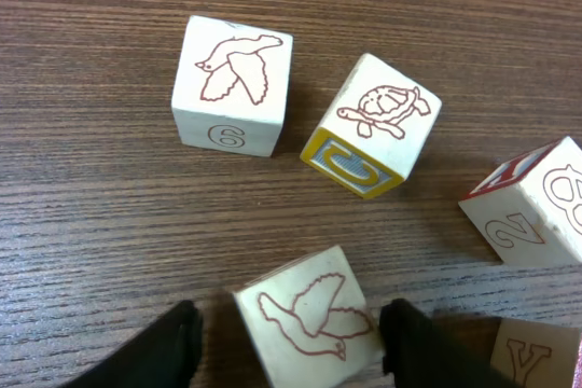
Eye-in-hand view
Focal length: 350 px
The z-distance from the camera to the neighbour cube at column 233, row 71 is 9.7 cm.
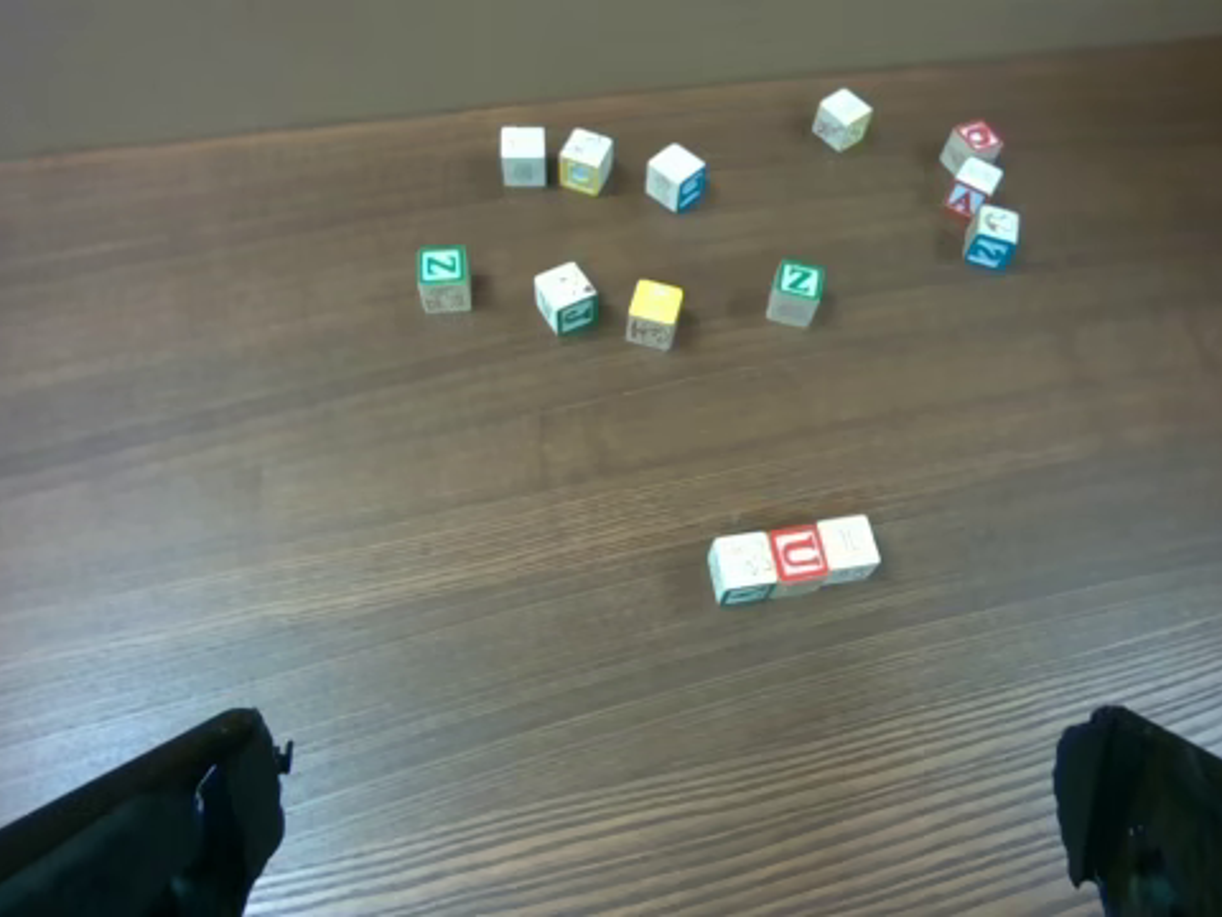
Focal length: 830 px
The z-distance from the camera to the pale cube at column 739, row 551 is 45.6 cm.
